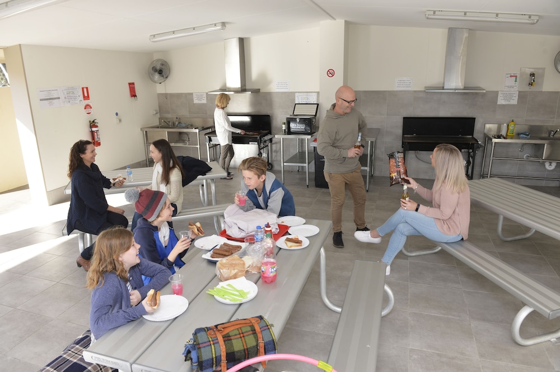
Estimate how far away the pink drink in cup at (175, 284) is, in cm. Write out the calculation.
Edges: (176, 273), (177, 295)
Actual size ≈ 11.4 cm
Size in pixels = √((177 − 176)² + (295 − 273)²) = 22 px
Focal length ≈ 410 px
Depth = focal length × actual size / size in pixels = 410 × 11.4 / 22 = 212.5 cm
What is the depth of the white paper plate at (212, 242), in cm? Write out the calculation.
Edges: (194, 246), (226, 238)
Actual size ≈ 22.1 cm
Size in pixels = √((226 − 194)² + (246 − 238)²) = 33 px
Depth = focal length × actual size / size in pixels = 410 × 22.1 / 33 = 274.6 cm
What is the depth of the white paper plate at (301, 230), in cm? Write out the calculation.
Edges: (289, 228), (319, 232)
Actual size ≈ 21.9 cm
Size in pixels = √((319 − 289)² + (232 − 228)²) = 30 px
Depth = focal length × actual size / size in pixels = 410 × 21.9 / 30 = 299.3 cm
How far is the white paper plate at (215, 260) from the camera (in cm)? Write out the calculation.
Edges: (203, 258), (244, 242)
Actual size ≈ 27.6 cm
Size in pixels = √((244 − 203)² + (258 − 242)²) = 44 px
Depth = focal length × actual size / size in pixels = 410 × 27.6 / 44 = 257.2 cm
